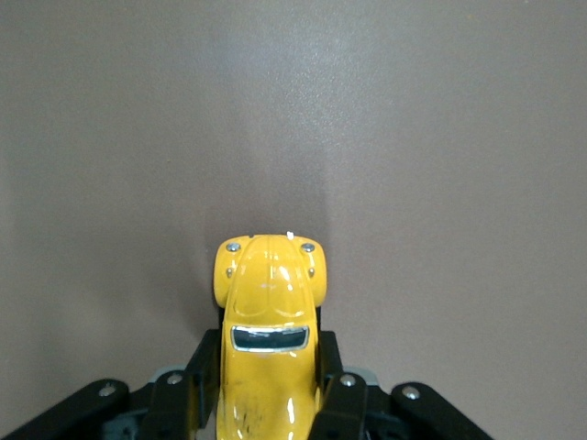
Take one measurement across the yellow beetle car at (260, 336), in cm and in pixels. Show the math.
Real size ~ 3.6 cm
Edges: (222, 336), (317, 336)
Size in the image = 317 - 222 = 95 px
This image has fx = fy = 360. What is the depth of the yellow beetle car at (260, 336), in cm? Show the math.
Depth = focal length * real size / size in the image = 360 * 3.6 / 95 = 13.6 cm
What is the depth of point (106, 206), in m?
0.153
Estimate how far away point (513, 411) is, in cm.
18.1
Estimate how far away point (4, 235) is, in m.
0.149
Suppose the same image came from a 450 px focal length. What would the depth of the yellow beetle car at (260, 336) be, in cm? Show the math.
Depth = focal length * real size / size in the image = 450 * 3.6 / 95 = 17.1 cm
